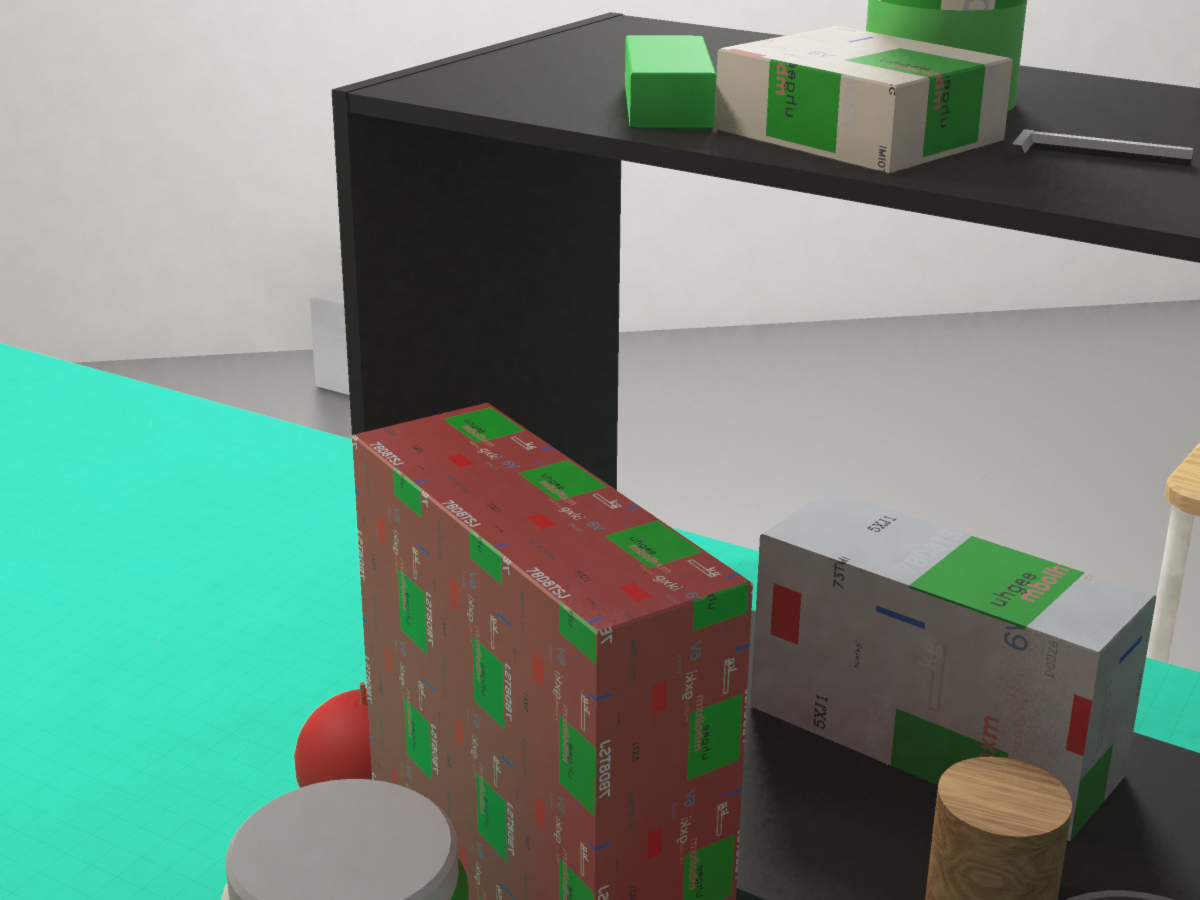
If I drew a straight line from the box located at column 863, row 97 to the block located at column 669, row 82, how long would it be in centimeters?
I'd say 8.1 centimetres.
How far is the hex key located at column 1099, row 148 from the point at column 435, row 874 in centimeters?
Somewhere around 33.2 centimetres.
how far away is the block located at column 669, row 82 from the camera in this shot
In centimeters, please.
It's about 60.3 centimetres away.
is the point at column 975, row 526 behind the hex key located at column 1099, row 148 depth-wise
Yes
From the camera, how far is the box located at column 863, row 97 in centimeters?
It's roughly 55.4 centimetres from the lens.
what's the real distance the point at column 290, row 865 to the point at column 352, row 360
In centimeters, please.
25.3 centimetres
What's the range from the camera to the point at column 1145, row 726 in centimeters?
The depth is 81.9 centimetres.
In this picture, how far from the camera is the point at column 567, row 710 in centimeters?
Estimated at 51.6 centimetres.
